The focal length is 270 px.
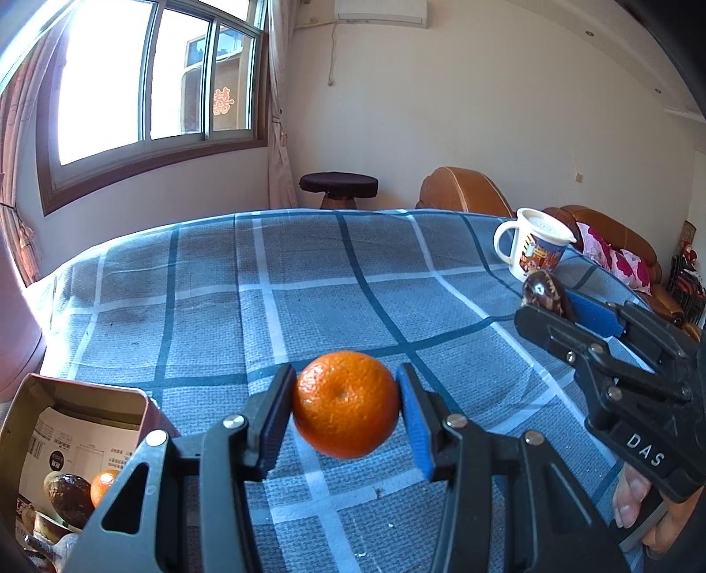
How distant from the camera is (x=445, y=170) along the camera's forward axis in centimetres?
133.1

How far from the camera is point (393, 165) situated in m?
2.145

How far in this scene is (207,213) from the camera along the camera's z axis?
1444 mm

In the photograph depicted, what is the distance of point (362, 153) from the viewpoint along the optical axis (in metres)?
2.128

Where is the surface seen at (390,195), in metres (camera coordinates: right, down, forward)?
(0.412, -0.969, 2.294)

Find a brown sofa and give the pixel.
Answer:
[620, 233]

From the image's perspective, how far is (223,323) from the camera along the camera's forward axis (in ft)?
0.747

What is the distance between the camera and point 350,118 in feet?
6.432

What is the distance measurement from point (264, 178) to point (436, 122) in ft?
5.096

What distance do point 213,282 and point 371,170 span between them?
90.15 inches

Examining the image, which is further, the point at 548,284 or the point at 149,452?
the point at 548,284

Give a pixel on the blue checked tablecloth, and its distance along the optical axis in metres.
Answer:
(220,287), 0.253 metres

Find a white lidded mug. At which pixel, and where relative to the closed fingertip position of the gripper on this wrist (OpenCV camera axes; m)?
(532, 248), offset (0.267, -0.110, 0.182)

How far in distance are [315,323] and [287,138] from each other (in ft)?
8.079

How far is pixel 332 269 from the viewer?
30.0 cm

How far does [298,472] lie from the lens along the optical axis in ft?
0.426

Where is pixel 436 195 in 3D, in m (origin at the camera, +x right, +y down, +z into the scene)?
(0.563, -0.656, 1.507)

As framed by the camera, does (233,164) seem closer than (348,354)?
No

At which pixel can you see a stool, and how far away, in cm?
(337, 187), 181.3 cm

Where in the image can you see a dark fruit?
[68, 498]

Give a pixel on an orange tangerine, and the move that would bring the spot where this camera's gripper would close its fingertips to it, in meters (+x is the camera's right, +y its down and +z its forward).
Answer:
[347,405], offset (0.001, 0.004, -0.036)

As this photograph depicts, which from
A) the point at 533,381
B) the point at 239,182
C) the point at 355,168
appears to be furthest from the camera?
the point at 355,168

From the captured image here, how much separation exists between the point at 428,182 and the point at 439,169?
261mm
